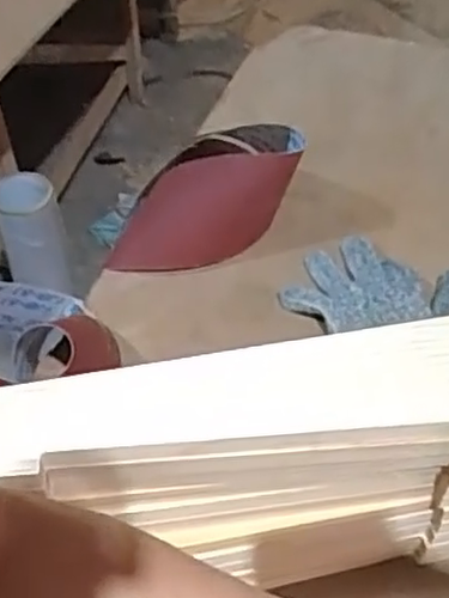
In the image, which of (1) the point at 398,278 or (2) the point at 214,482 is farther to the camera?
(1) the point at 398,278

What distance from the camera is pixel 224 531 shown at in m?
0.449

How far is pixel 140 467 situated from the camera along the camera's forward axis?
395 mm

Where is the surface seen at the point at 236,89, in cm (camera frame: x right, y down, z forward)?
(1.3, -23.2, 87.3)

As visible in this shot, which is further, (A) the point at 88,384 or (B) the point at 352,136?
(B) the point at 352,136

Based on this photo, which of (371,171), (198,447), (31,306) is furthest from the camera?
(371,171)

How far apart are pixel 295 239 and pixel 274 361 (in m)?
0.322

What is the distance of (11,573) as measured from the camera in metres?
0.312

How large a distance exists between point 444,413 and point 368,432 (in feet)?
0.131

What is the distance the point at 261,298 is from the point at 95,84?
1.716m

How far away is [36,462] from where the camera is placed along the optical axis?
37.7 centimetres

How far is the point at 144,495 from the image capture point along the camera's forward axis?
0.418 metres

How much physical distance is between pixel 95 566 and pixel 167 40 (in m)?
2.244

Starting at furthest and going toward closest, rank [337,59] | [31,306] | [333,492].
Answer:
[337,59]
[31,306]
[333,492]

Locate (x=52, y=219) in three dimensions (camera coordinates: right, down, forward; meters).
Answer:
(-0.260, -0.119, 1.178)

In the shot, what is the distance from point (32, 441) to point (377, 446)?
0.176 meters

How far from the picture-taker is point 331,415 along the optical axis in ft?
1.287

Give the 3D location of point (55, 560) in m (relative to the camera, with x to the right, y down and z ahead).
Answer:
(-0.070, 0.108, 0.317)

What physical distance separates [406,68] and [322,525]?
24.89 inches

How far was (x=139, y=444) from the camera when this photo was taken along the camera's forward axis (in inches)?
15.17

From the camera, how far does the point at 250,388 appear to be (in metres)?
0.405

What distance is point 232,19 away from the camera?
2.642 meters

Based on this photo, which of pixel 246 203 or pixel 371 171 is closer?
pixel 246 203
